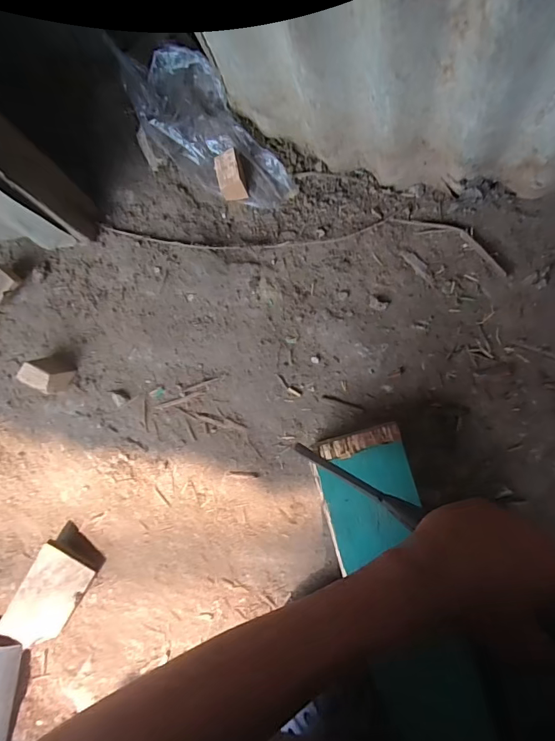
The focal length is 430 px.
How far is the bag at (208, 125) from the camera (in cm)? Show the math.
Opposite edges: (104, 36), (294, 193)
Real size: about 28.3 cm
Size in pixels = sqrt((294 - 104)^2 + (193 - 36)^2) = 246 px
Depth = focal length * real size / size in pixels = 430 * 28.3 / 246 = 49.5 cm
